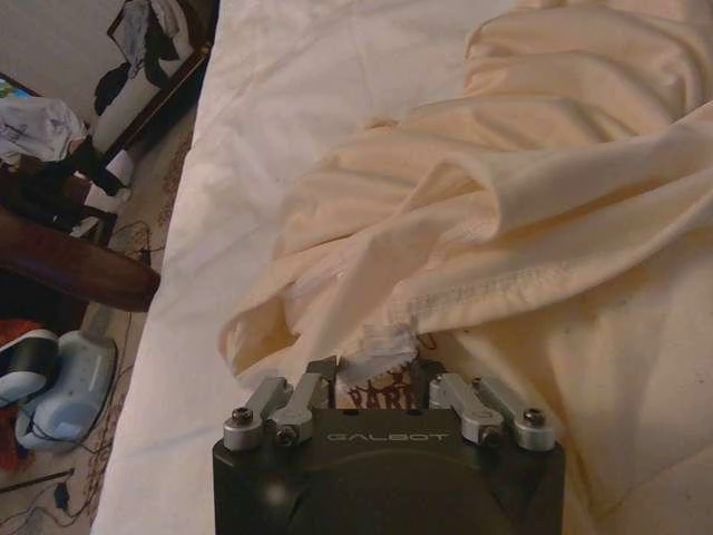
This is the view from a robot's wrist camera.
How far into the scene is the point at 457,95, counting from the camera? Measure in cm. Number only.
38.1
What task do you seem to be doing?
Handling or straightening fabric on a bed
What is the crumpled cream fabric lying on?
A bed with a white sheet
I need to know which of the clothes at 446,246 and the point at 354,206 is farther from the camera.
point at 354,206
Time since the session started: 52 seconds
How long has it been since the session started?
52 seconds
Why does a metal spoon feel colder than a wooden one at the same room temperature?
Metal conducts heat away from your hand faster than wood does.
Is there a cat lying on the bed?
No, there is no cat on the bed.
